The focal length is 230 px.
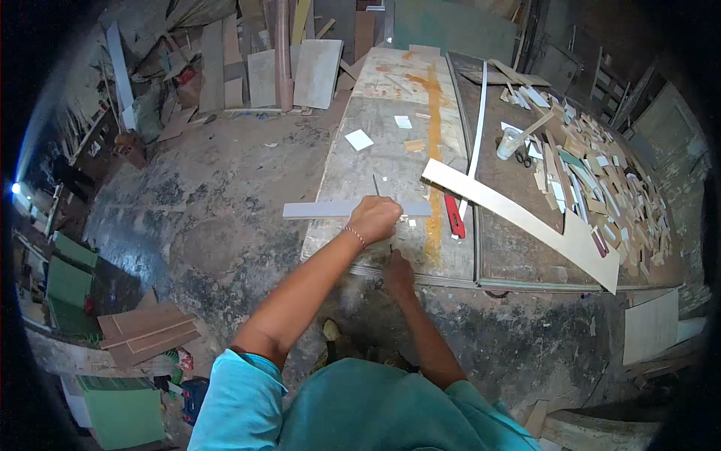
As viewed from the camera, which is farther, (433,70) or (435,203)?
(433,70)

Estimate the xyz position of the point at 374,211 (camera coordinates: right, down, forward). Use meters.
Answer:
(0.014, -0.035, 0.368)

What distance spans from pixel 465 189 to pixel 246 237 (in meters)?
1.39

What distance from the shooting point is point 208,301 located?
1.24 m

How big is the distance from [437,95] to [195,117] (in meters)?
2.71

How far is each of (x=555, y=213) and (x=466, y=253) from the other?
346 mm

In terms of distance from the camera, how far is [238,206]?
1524 millimetres

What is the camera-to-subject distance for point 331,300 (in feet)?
4.21

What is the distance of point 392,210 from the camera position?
0.37 m

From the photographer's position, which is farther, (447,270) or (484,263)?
(447,270)

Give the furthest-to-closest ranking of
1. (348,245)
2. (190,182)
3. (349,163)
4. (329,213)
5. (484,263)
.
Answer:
(190,182), (349,163), (329,213), (484,263), (348,245)

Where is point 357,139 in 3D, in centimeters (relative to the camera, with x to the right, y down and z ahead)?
(-2.8, -28.8, 67.4)

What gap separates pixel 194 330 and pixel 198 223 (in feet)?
2.71

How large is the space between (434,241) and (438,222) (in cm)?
5.5

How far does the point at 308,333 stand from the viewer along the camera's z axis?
118.1cm

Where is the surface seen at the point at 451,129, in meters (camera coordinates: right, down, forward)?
(0.301, -0.365, 0.721)

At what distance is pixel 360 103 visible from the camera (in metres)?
0.77

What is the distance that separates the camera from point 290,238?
1424mm

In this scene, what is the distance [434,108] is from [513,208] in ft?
1.59

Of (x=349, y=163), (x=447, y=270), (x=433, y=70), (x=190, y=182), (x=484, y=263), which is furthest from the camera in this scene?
(x=190, y=182)

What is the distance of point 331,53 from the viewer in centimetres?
155.4

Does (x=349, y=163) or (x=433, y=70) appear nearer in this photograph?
(x=349, y=163)

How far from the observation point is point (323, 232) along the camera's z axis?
0.58 metres
